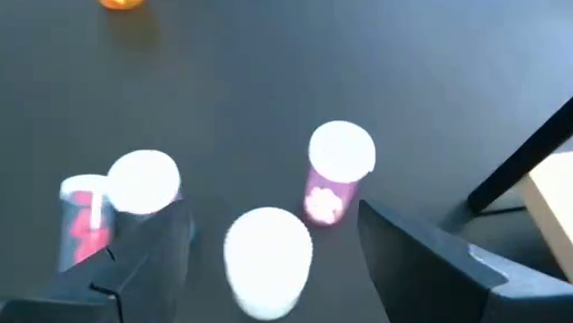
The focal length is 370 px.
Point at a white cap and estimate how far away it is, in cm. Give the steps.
Position in the image: (342, 149)
Endpoints: (309, 151), (375, 151)
Apparent span = 375 - 309 = 66 px
Real span ~ 2.6 cm
Depth = focal length * real span / apparent span = 370 * 2.6 / 66 = 14.6 cm
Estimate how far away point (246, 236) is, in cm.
12.8
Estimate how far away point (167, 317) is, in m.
0.08
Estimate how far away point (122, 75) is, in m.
0.26
